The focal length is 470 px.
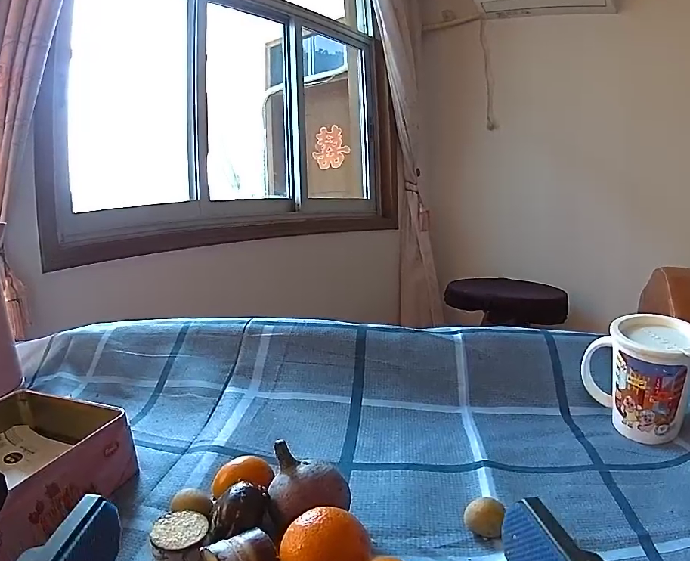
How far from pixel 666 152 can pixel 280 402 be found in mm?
2356

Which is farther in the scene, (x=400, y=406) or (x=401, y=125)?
(x=401, y=125)

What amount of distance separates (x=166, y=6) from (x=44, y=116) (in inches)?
27.04

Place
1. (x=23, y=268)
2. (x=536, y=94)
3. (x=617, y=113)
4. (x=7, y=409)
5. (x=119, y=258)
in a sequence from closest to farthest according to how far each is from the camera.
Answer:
(x=7, y=409), (x=23, y=268), (x=119, y=258), (x=617, y=113), (x=536, y=94)

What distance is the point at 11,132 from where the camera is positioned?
880 millimetres

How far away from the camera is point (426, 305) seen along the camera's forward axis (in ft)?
8.207

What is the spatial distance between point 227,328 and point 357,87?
2.154 m

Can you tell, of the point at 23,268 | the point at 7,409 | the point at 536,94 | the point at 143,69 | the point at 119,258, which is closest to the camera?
the point at 7,409

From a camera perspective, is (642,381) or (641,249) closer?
(642,381)

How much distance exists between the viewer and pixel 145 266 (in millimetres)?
1357

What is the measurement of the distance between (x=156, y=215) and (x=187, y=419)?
119.1 cm

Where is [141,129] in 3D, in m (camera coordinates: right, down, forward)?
(-0.665, -0.536, 1.411)

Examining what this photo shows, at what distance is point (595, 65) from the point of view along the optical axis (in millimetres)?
2015

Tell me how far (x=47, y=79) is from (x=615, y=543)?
1.494 metres

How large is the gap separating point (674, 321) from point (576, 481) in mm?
204

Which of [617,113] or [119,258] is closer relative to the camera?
[119,258]

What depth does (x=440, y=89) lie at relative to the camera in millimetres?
2557

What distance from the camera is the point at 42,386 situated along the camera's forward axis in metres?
0.458

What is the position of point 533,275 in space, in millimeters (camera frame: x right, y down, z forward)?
(1024, -57, 2395)

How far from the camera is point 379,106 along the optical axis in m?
2.379

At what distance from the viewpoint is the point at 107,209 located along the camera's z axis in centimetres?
128.2

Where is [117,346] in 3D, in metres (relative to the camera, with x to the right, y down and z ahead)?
(-0.269, 0.071, 0.501)

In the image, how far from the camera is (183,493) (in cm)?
24.8
